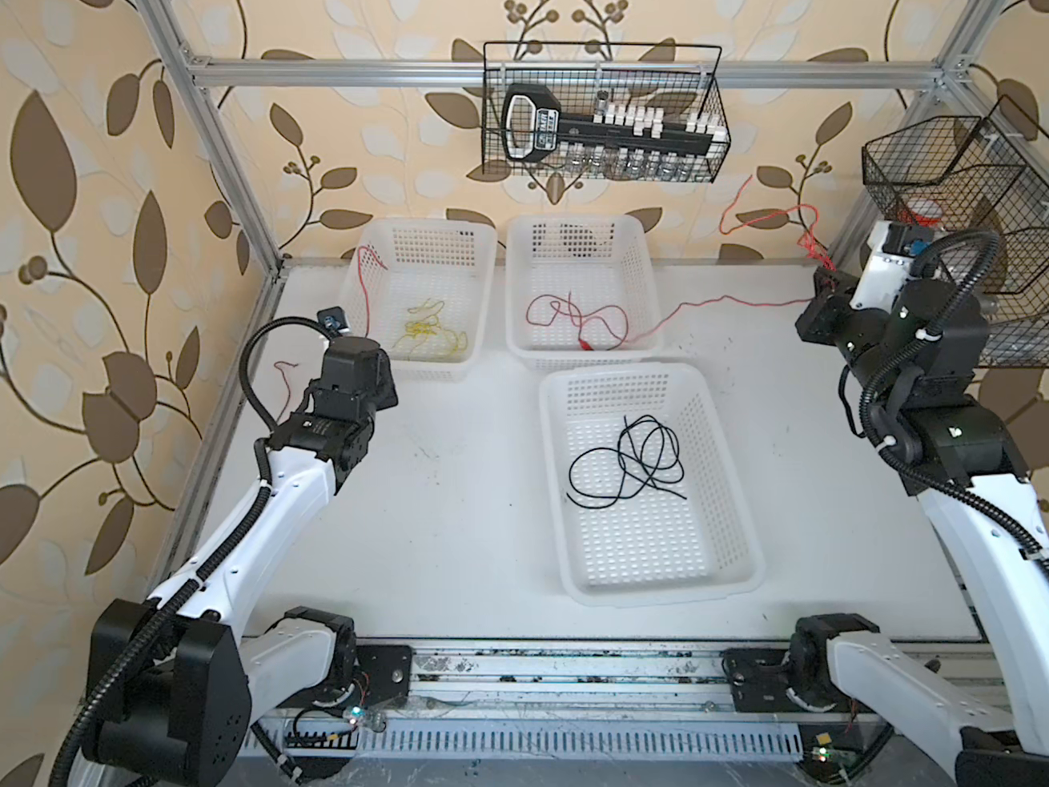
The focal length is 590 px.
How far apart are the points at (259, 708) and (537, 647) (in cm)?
37.3
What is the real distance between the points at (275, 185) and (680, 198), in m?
0.776
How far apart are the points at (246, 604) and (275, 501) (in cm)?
8.4
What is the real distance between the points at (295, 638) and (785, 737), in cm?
59.2
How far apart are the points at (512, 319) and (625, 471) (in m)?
0.311
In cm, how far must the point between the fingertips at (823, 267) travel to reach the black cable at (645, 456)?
40.1
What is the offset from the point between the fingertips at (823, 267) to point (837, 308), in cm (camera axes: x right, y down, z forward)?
-3.2, 5.0, -8.8
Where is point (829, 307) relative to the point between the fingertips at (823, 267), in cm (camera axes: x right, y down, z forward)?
-4.0, 4.9, -8.8
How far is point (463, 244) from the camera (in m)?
1.168
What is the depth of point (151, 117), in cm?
88.9
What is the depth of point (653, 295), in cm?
102.6
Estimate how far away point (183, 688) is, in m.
0.392
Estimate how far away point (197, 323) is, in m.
1.001
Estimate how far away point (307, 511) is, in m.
0.541
